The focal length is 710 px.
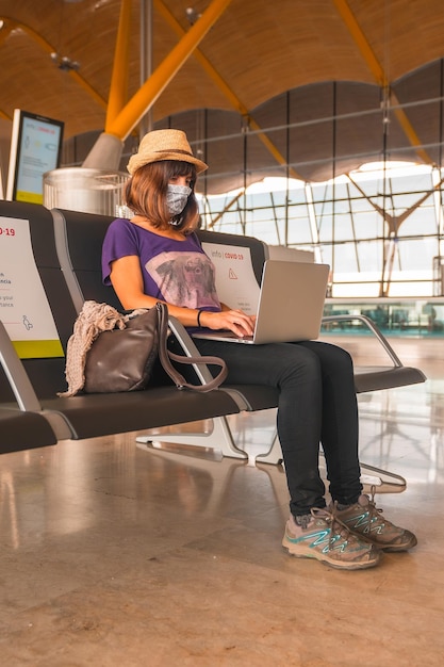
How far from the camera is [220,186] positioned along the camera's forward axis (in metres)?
19.8

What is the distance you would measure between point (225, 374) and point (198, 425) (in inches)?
94.9

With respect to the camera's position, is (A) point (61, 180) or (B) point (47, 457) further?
(A) point (61, 180)

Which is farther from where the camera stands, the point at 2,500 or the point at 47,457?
the point at 47,457

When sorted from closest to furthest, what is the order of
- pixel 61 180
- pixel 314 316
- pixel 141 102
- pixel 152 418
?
1. pixel 152 418
2. pixel 314 316
3. pixel 61 180
4. pixel 141 102

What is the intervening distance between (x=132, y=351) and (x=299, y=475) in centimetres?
60

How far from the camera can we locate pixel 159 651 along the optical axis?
149cm

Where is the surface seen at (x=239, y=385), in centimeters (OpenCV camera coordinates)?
(5, 16, 221)

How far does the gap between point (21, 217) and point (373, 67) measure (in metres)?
16.2

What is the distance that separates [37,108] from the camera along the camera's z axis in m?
20.3

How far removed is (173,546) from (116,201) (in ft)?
12.0

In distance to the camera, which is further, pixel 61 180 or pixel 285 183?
pixel 285 183

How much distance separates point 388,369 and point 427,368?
590cm

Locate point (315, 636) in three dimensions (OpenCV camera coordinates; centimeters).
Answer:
(21, 67, 157)

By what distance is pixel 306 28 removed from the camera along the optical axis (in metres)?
16.4

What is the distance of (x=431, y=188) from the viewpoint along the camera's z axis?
17328 mm

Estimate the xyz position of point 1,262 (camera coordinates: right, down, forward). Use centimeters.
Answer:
(-75, -24, 242)

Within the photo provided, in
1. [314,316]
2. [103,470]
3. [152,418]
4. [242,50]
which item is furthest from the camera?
[242,50]

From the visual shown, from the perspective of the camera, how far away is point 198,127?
2023 centimetres

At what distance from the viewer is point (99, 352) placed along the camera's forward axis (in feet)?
6.84

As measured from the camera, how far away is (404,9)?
15.4m

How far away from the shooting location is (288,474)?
2.06 metres

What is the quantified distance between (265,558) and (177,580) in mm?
304
